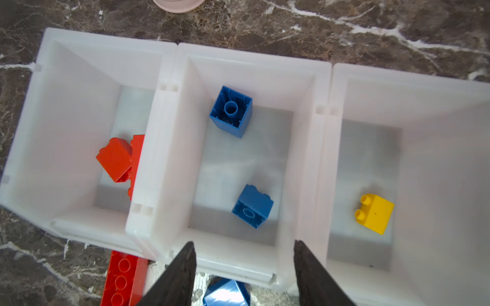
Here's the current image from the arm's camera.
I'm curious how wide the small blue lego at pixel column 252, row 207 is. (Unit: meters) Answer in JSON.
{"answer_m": 0.033}
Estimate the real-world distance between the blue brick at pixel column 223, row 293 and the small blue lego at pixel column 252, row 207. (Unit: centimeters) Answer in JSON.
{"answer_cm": 9.1}
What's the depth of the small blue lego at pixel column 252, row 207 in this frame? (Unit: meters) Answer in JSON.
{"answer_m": 0.170}
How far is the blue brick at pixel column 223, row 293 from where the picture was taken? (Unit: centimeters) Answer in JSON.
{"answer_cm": 17.8}
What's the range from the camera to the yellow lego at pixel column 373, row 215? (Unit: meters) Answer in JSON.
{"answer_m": 0.169}
